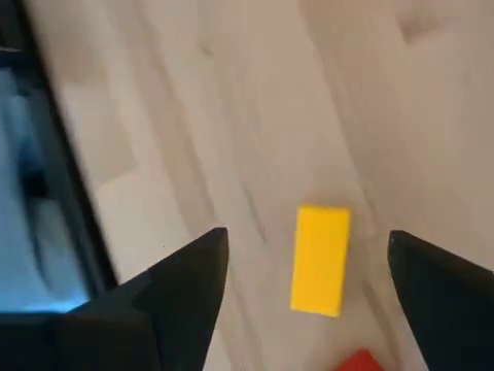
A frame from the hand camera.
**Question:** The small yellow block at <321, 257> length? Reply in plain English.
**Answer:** About 6.2 cm.

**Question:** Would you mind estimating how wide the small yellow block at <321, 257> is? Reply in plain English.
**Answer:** 3.0 cm or so.

